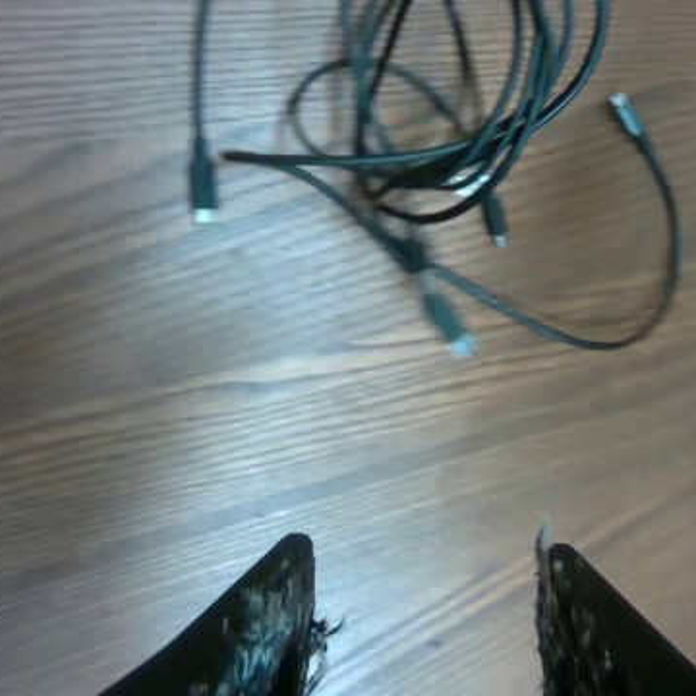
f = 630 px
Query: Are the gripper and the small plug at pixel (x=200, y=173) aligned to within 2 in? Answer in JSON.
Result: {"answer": false}
